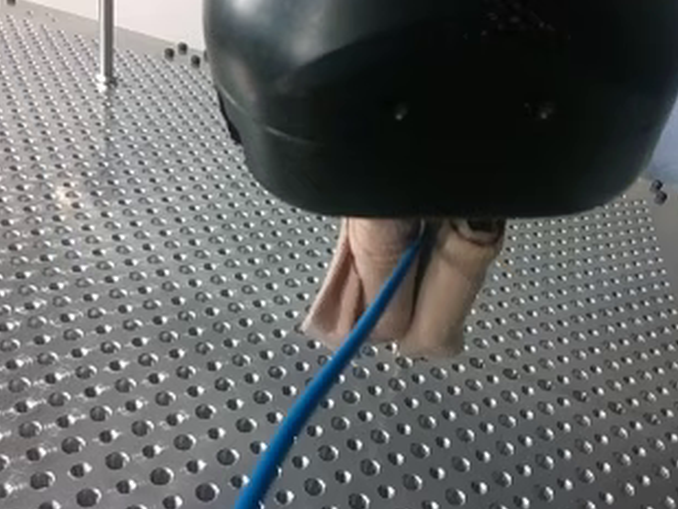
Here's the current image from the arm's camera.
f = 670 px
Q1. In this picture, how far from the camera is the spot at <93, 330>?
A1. ~34 centimetres

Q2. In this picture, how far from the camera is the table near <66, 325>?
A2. ~34 centimetres

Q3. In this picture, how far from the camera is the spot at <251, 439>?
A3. ~30 centimetres

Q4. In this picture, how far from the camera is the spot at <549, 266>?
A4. ~49 centimetres

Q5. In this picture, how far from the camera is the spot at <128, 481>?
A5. ~27 centimetres

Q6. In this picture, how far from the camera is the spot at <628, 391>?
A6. ~38 centimetres

